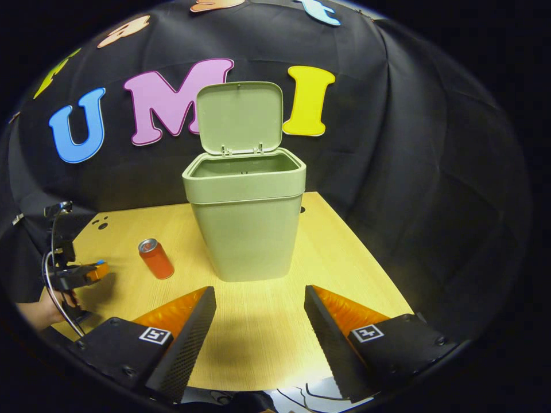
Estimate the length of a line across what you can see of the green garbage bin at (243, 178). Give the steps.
Physical span ≈ 18.5 cm
Edge pixels: (184, 183), (305, 179)
Span in pixels = √((305 - 184)² + (183 - 179)²) = 121 px
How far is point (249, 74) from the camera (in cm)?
40.1
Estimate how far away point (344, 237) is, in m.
0.531
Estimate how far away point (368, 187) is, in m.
0.700
